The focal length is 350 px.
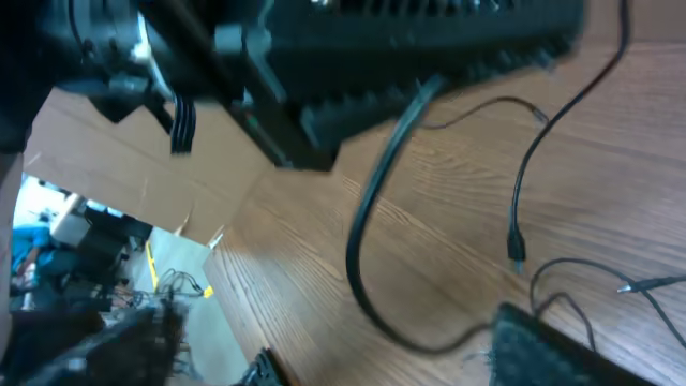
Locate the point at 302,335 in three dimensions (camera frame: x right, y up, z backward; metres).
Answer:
(-0.068, -0.263, -0.636)

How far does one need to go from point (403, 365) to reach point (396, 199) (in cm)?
27.4

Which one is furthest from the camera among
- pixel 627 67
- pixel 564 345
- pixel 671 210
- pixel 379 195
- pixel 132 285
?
pixel 132 285

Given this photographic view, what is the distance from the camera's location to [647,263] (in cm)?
38.0

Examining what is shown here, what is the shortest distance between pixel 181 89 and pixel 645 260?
0.486 metres

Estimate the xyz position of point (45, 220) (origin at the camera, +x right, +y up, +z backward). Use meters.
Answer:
(-2.666, -0.264, -3.119)

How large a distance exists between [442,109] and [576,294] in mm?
388

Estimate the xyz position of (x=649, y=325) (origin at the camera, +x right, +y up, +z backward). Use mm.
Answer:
(321, -139, -358)

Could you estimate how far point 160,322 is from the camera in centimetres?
8.4

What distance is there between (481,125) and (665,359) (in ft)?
1.256

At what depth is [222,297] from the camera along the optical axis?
0.839m

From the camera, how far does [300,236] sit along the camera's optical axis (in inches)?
29.85

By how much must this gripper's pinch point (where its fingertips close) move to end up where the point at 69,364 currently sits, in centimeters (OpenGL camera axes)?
(-4.7, 0.5, 3.5)

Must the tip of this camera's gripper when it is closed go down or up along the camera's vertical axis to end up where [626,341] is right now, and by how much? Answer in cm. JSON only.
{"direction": "down", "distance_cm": 12.3}

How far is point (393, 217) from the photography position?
62.4 centimetres

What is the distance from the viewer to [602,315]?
38.4cm

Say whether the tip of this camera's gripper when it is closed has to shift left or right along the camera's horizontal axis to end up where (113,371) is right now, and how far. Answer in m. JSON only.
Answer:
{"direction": "left", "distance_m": 0.044}

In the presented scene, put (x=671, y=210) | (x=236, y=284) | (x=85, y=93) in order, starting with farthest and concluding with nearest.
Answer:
(x=236, y=284) → (x=671, y=210) → (x=85, y=93)

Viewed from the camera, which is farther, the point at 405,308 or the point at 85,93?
the point at 405,308

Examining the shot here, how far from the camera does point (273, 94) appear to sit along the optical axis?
9.9 cm

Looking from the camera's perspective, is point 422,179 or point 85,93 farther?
point 422,179

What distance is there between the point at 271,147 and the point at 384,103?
5.0cm

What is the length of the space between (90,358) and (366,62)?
0.278ft

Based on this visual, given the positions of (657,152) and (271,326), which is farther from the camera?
(271,326)

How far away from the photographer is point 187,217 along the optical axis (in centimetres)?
90.5

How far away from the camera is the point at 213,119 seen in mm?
858

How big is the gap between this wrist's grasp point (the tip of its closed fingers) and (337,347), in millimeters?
535
